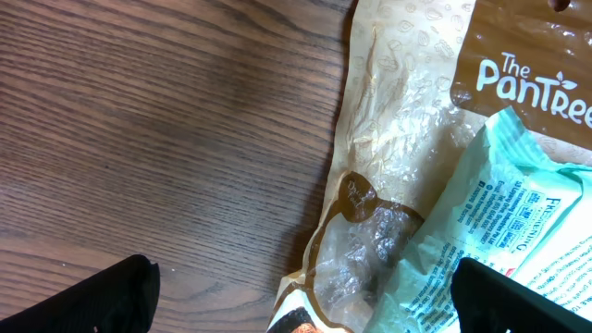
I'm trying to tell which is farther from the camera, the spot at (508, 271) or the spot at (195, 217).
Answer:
the spot at (195, 217)
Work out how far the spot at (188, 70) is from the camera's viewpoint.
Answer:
5.6 inches
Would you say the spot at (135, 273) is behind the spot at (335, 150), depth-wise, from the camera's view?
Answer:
no
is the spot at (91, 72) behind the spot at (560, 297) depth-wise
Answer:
yes
